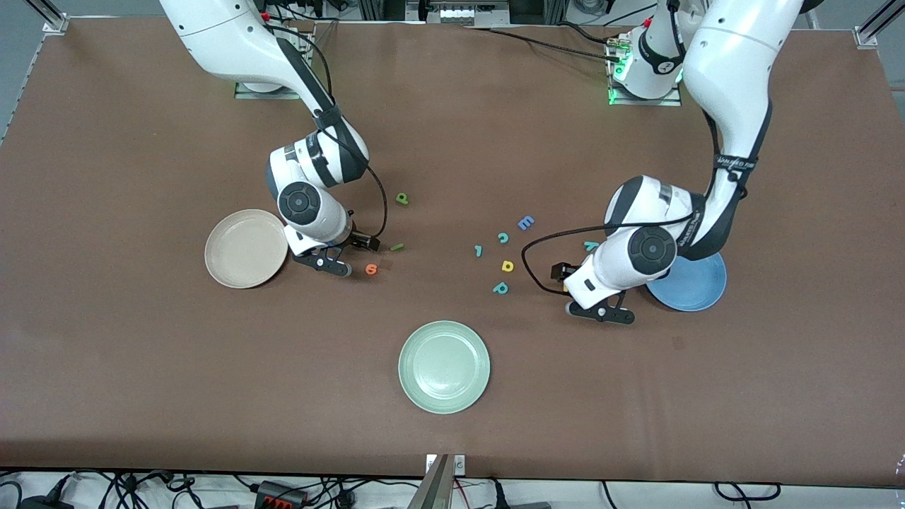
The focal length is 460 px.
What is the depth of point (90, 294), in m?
1.086
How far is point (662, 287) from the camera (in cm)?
108.3
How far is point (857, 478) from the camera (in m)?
0.961
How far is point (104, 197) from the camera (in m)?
1.168
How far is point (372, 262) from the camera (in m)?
1.113
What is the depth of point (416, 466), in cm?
96.2
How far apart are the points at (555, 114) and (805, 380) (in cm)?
85.8
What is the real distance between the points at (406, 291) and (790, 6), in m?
0.837
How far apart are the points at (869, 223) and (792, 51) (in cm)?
53.2
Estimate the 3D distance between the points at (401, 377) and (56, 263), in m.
0.880
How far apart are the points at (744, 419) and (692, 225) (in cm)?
56.8
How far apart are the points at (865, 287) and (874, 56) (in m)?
0.713
